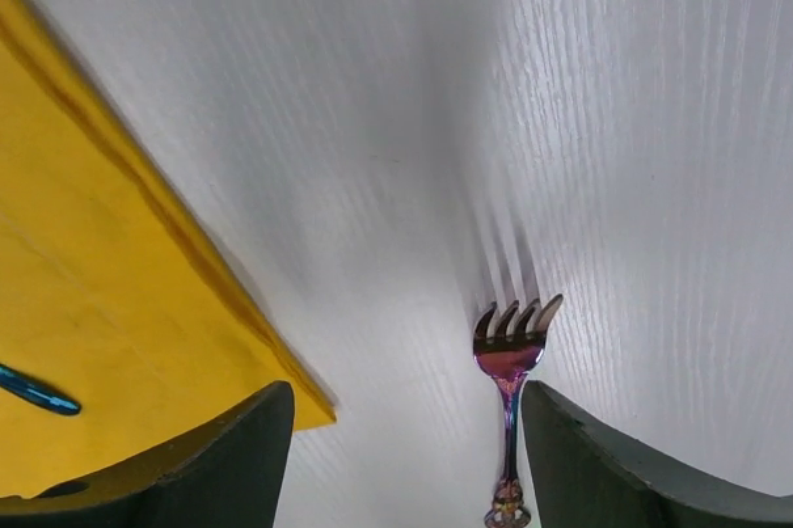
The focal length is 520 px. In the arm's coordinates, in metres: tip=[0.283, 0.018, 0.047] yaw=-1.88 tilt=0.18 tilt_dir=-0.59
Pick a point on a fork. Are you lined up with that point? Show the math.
Fork: at (507, 354)
Spot straight below the gripper: (402, 314)
Gap right in the image ~ 0.037 m
Gap up in the image ~ -0.013 m
Image right, in the arm's axes = (cos(yaw), sin(yaw)) = (cos(-1.88), sin(-1.88)) = (-0.304, -0.953)
Image up, in the arm's axes = (-sin(yaw), cos(yaw)) = (0.953, -0.304)
Move = gap right * image right + gap up * image up = 0.037 * (-0.304, -0.953) + (-0.013) * (0.953, -0.304) = (-0.024, -0.031) m
Target = tip + move = (0.283, 0.018) + (-0.024, -0.031) = (0.259, -0.013) m
Length of the move = sqrt((-0.024)**2 + (-0.031)**2) = 0.039 m
Lined up (within 0.02 m)? 0.039 >= 0.02, so no
